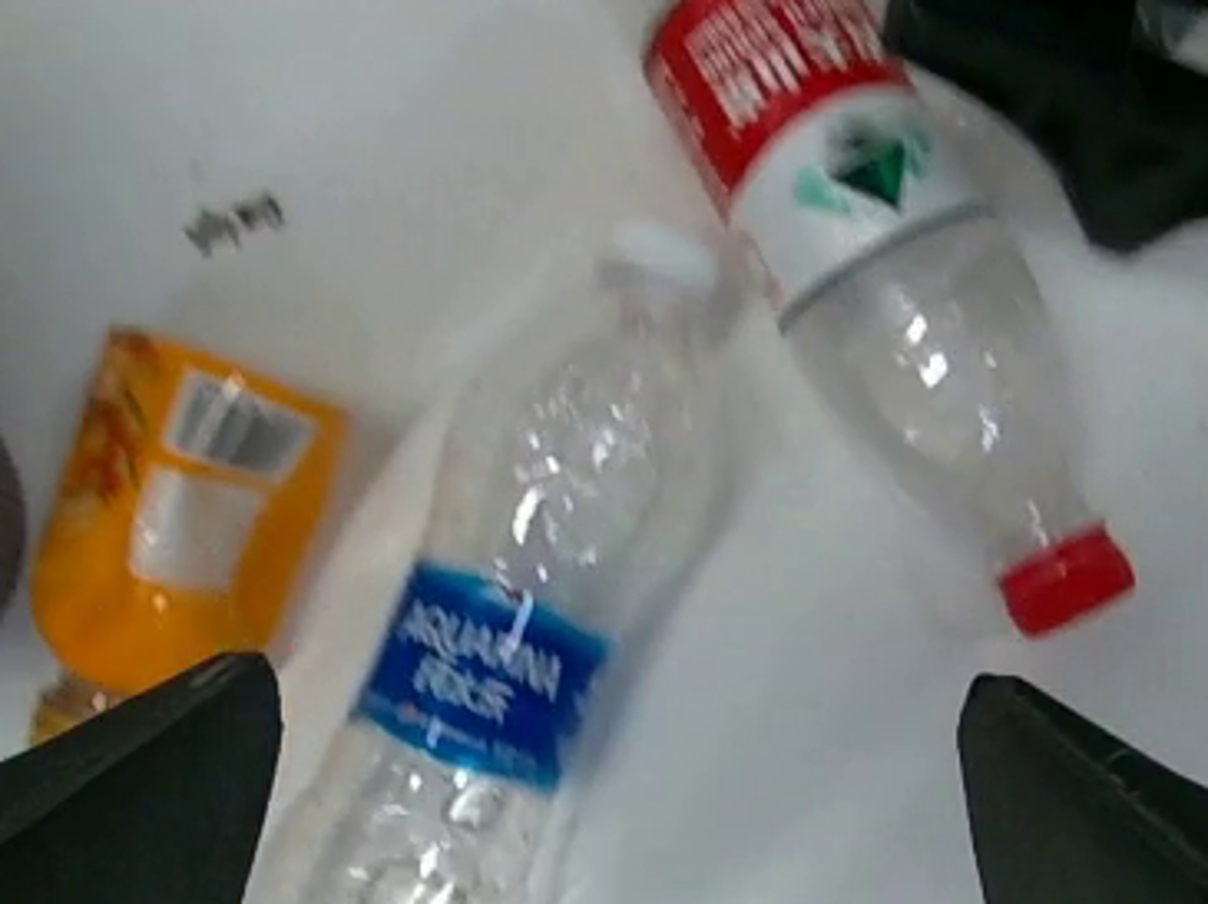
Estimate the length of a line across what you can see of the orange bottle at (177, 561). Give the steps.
True span ≈ 6.3 cm
Edge pixels: (47, 517), (288, 600)
Apparent span = sqrt((288 - 47)^2 + (600 - 517)^2) = 255 px
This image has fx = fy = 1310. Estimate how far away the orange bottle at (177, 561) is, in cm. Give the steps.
Depth = focal length * true span / apparent span = 1310 * 6.3 / 255 = 32.4 cm
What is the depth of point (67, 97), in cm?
40.0
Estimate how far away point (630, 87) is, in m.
0.39
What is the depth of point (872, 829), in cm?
34.7
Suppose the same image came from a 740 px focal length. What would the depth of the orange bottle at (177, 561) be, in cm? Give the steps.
Depth = focal length * true span / apparent span = 740 * 6.3 / 255 = 18.3 cm
